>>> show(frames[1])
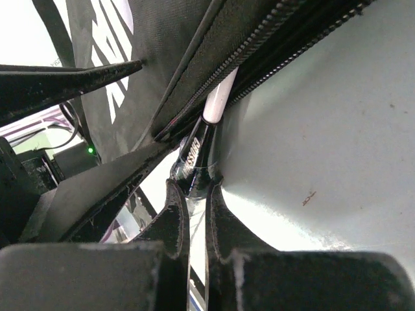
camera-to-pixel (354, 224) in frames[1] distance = 89 millimetres
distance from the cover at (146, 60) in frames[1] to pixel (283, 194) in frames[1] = 95 millimetres
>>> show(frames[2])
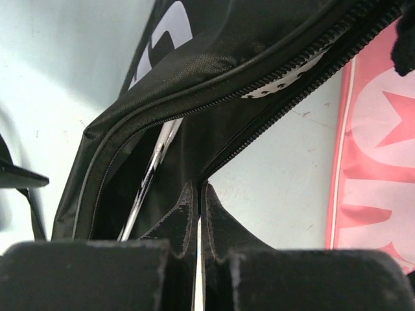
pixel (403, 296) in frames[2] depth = 30 millimetres
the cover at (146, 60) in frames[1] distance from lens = 144 millimetres
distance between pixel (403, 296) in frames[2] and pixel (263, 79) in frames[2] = 82 millimetres
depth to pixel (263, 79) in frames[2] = 100 millimetres
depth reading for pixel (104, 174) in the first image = 149 millimetres
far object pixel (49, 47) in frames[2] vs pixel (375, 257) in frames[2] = Pixel (49, 47) in frames[2]
